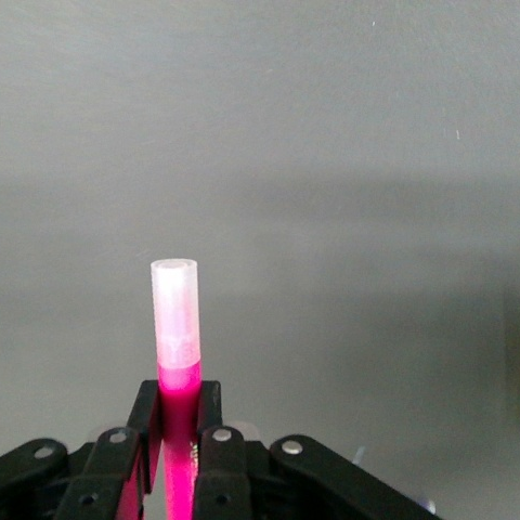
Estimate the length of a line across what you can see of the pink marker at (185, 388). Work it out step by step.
Physical span ≈ 1.4 cm
Edge pixels: (161, 390), (200, 388)
Span in pixels = √((200 - 161)² + (390 - 388)²) = 39 px
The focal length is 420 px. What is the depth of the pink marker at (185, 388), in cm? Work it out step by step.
Distance = focal length × physical span / span in pixels = 420 × 1.4 / 39 = 15.1 cm
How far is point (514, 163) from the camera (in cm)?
28.1
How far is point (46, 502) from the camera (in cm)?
10.7
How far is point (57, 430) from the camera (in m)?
0.402
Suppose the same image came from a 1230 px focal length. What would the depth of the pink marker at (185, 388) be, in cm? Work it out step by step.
Distance = focal length × physical span / span in pixels = 1230 × 1.4 / 39 = 44.2 cm
